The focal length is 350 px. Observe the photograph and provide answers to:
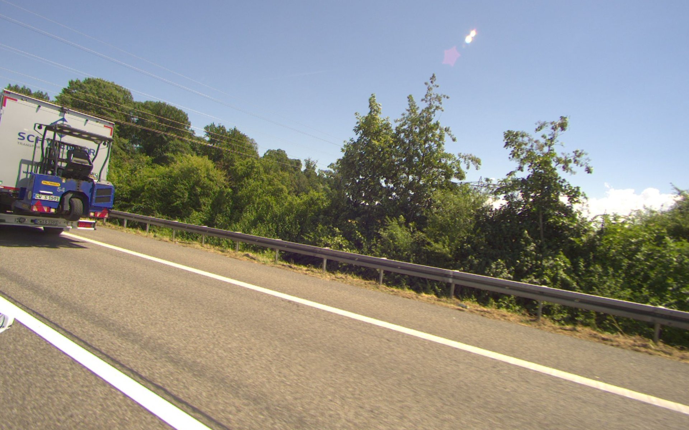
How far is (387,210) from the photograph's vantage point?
13.3 meters

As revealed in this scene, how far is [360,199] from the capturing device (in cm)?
1368

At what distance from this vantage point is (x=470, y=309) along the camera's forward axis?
8.28 m

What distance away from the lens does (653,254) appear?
9398mm

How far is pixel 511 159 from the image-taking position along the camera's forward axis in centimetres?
1075

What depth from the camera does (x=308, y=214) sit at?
16.1 metres

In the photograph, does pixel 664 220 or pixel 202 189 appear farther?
pixel 202 189

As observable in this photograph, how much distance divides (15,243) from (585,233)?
15.2m

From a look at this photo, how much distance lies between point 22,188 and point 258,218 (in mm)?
9214

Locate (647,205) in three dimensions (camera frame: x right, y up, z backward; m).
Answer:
(8.58, 0.52, -10.07)

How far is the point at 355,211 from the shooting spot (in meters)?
14.7

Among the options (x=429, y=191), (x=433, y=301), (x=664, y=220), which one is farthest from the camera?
(x=429, y=191)

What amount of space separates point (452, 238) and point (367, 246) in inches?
110

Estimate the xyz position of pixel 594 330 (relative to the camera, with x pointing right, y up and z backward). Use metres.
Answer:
(5.23, -2.15, -7.47)

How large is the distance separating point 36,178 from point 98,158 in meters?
1.54

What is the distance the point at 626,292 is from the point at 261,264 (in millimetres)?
9973

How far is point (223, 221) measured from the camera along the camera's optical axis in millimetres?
17585

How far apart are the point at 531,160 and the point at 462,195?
2314 mm

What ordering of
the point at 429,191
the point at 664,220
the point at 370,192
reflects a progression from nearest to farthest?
the point at 664,220
the point at 429,191
the point at 370,192

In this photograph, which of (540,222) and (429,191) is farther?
(429,191)

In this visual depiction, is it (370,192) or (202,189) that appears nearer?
(370,192)

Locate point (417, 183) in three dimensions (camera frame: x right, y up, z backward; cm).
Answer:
(282, 158, -1407)

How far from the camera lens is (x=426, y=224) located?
42.1ft
